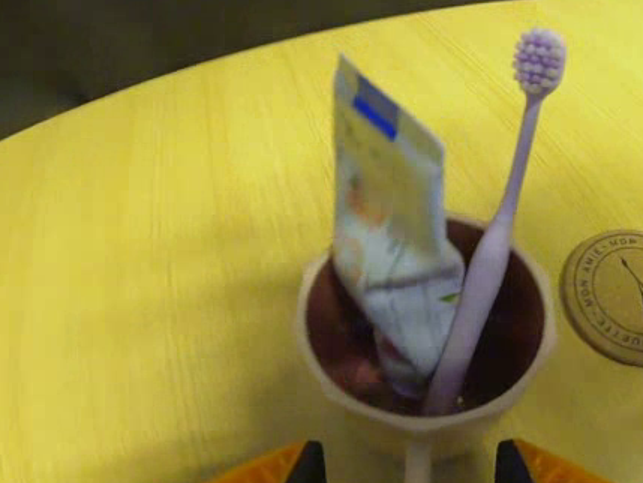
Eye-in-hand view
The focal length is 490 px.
From the viewpoint of this shot, is the spot at (405, 93) under 0.7 meters away? Answer: Yes.
The spot at (186, 468) vs the spot at (153, 110): is the first one nearer the camera? Answer: Yes.
how far away is the spot at (59, 311) from the camera in this shot
I need it in meters. Answer: 0.281
Is the distance from the camera to the spot at (622, 453) smaller than the distance from the camera to the spot at (296, 147)? Answer: Yes.
Tell me the distance from the viewpoint to the spot at (123, 120). I need it in meters. Answer: 0.392
